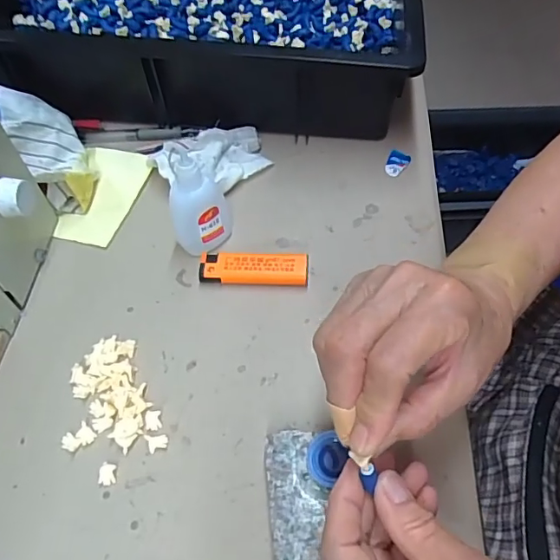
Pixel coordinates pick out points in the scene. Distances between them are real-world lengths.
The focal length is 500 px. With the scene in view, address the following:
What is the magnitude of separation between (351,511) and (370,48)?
1.406 ft

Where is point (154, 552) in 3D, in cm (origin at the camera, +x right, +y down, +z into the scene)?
(-6.8, 14.9, 28.5)

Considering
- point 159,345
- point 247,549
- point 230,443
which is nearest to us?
point 247,549

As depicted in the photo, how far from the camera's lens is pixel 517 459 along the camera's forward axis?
13.70 inches

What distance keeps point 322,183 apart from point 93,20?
29.3 centimetres

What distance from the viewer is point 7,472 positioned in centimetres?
31.3

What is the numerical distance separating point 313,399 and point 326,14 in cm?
41.2

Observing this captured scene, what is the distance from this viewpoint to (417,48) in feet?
1.25

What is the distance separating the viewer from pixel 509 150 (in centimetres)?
109.1

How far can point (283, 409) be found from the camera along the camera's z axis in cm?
32.6

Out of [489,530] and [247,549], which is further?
[489,530]

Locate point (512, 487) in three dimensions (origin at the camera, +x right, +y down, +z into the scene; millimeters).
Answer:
(162, 143, 344)

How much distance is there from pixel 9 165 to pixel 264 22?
0.957 ft

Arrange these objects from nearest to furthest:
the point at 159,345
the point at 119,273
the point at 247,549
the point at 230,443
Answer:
1. the point at 247,549
2. the point at 230,443
3. the point at 159,345
4. the point at 119,273

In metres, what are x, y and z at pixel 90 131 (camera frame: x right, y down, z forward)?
(-0.175, -0.139, 0.471)

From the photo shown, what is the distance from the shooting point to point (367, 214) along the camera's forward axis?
0.41 m

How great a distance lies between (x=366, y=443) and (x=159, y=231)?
25.5cm

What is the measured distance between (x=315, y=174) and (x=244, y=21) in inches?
7.98

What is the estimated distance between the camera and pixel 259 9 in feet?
1.69

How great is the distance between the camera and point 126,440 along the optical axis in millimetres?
316

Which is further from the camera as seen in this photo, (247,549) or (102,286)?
(102,286)

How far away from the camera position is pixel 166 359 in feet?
1.14

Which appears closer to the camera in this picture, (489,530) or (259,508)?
(259,508)
